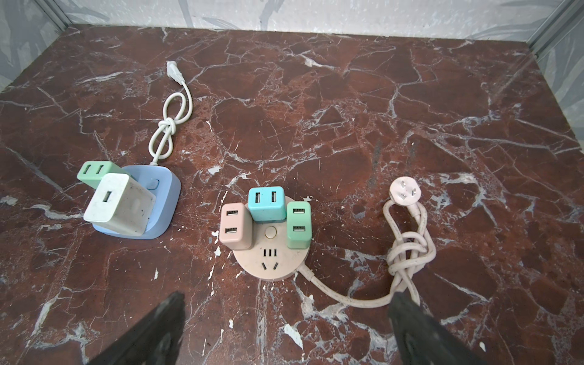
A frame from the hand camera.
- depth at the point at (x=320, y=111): 377 millimeters
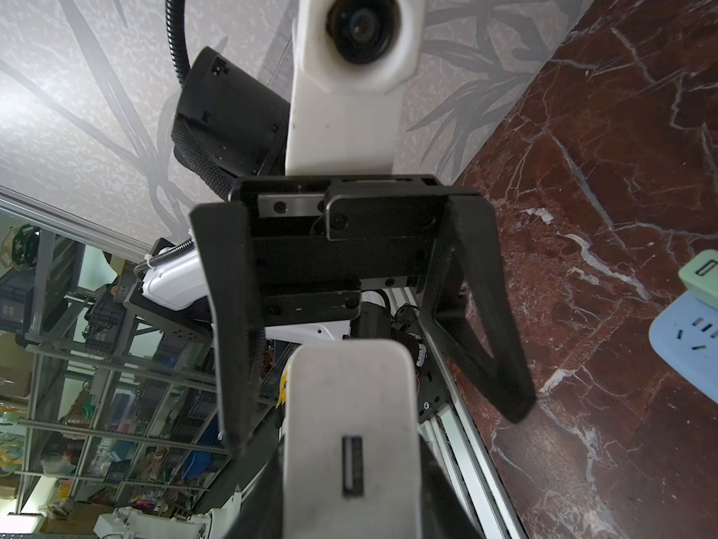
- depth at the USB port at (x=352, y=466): 70 millimeters
